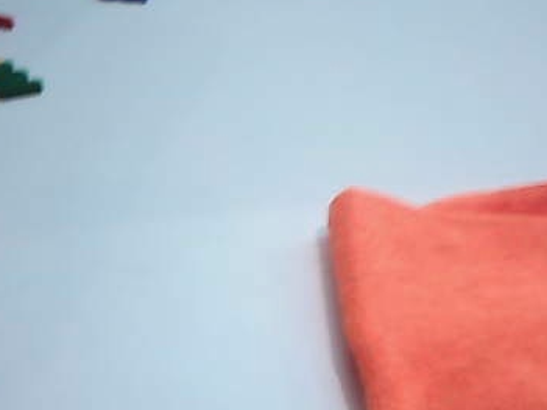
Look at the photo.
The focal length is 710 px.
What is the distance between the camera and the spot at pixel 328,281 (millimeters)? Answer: 289
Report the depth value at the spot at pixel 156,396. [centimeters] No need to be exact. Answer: 24
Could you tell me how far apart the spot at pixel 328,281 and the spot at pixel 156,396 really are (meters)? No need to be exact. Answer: 0.08
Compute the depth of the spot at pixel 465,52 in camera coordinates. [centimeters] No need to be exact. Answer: 46
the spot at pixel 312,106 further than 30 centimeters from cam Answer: Yes
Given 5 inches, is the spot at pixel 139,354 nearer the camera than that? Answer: No
